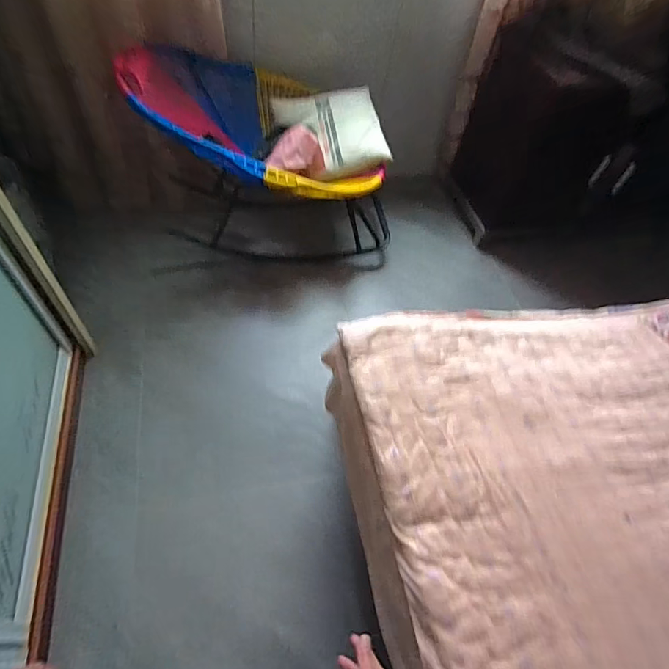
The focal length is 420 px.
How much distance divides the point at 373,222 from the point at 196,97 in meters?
0.92

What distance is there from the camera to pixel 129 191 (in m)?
1.86

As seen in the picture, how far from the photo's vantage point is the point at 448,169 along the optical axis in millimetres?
2366

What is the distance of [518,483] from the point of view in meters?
0.87

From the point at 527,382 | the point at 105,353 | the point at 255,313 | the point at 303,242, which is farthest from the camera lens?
the point at 303,242

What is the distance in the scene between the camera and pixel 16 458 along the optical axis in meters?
1.08

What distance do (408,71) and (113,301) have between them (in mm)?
1844

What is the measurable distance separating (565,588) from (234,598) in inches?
34.08

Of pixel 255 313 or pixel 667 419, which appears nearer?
pixel 667 419

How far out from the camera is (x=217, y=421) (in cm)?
146.3

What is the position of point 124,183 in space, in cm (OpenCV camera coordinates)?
(-91.7, -65.8, 183.2)

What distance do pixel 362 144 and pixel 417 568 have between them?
150.3 centimetres

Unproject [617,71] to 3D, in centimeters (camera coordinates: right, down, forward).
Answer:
(111.7, -103.9, 165.8)

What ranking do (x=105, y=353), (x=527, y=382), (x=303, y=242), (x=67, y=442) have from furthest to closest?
(x=303, y=242) > (x=105, y=353) > (x=67, y=442) > (x=527, y=382)

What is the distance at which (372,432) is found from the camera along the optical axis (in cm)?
89.4

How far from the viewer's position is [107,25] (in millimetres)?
1426

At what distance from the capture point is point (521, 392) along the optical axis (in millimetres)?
1004

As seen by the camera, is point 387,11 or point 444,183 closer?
point 387,11

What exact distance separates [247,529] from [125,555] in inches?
13.46

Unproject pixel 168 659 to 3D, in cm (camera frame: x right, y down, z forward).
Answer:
(-42.9, 84.0, 108.4)

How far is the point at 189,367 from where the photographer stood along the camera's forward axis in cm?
154.5

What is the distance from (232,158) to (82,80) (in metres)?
0.71

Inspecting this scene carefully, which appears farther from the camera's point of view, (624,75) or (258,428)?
(624,75)
